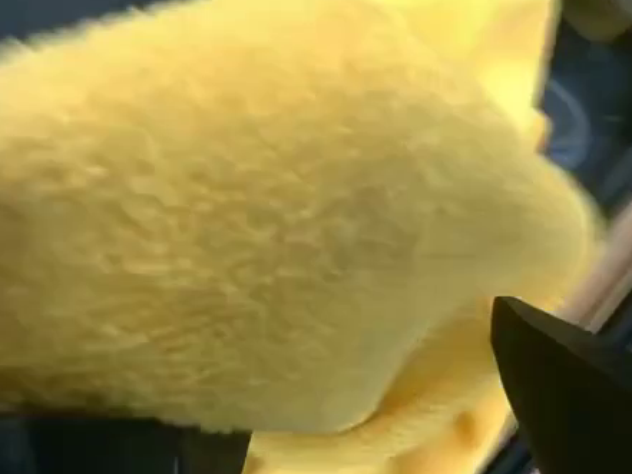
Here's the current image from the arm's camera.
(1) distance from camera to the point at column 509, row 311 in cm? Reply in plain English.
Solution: 9.7 cm.
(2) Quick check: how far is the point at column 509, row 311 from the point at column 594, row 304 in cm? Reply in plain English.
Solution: approx 18.5 cm
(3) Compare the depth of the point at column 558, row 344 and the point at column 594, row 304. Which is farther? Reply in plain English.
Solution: That's the point at column 594, row 304.
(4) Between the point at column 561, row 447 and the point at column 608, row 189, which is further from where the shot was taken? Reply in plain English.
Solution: The point at column 608, row 189.
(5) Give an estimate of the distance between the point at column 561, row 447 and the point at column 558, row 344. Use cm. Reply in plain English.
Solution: Roughly 1.7 cm in a straight line.
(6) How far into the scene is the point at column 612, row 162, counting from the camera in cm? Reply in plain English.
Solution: 23.6 cm or so.
